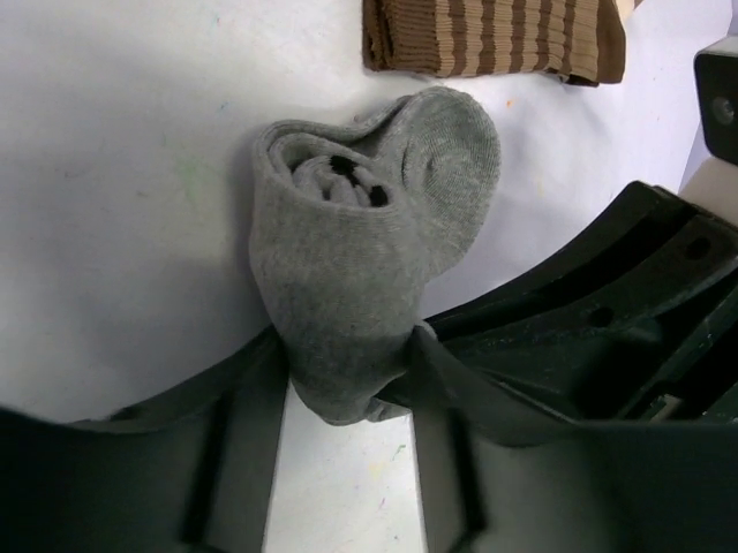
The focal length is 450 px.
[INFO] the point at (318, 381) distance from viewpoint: 133 millimetres
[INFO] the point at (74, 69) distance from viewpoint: 95 millimetres
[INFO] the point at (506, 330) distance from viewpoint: 154 millimetres
